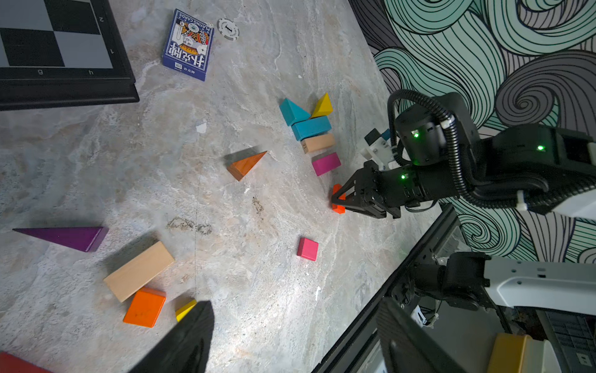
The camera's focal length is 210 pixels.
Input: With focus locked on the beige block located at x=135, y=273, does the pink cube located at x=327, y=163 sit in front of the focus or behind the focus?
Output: Behind the focus.
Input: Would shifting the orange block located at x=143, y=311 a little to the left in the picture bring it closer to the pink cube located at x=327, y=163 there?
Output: No.
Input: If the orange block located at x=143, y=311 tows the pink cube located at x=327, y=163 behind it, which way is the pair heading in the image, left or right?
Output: Left.
